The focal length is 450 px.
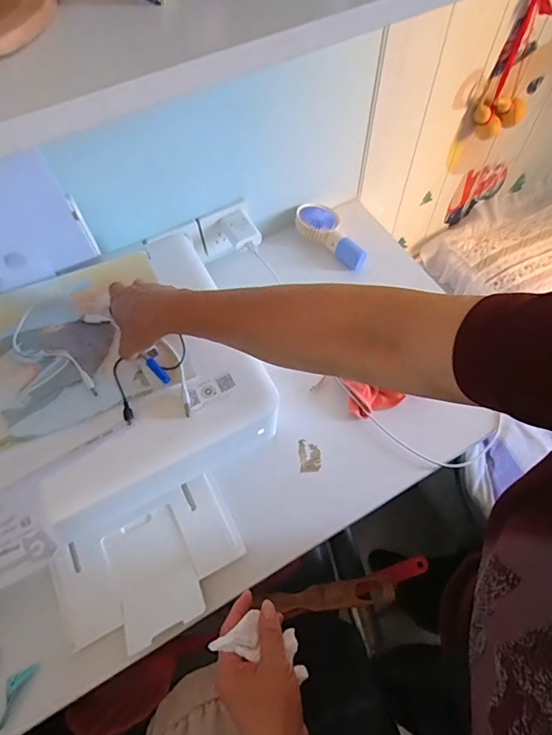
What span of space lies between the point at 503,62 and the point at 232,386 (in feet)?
2.604

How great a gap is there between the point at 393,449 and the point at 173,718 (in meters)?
0.407

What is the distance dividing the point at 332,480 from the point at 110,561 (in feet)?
1.004

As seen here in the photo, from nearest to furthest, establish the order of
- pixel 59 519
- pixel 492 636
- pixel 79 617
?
pixel 492 636 → pixel 59 519 → pixel 79 617

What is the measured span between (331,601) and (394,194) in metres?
0.784

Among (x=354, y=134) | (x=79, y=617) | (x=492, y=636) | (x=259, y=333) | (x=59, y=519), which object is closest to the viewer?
(x=492, y=636)

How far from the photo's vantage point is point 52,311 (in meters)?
0.567

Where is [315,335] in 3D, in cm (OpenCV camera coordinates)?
(3.3, -2.6, 37.1)

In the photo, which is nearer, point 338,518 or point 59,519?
point 59,519

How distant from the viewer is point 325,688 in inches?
19.51

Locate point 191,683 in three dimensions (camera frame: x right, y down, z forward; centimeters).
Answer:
(-9.5, 36.0, 51.7)

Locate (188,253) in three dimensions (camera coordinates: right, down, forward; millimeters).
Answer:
(-119, -156, 620)

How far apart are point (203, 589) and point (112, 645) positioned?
0.114 m

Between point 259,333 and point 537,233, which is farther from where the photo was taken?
point 537,233

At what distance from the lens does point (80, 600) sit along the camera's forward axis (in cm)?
55.3

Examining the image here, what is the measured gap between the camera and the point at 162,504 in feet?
1.988

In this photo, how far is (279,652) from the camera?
39.3cm

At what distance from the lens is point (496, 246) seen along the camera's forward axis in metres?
1.088

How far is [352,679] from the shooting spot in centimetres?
53.1

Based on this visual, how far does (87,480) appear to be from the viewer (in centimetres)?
47.7

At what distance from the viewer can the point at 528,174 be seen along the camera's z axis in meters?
1.281

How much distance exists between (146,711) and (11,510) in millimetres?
338

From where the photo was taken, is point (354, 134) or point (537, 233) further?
point (537, 233)
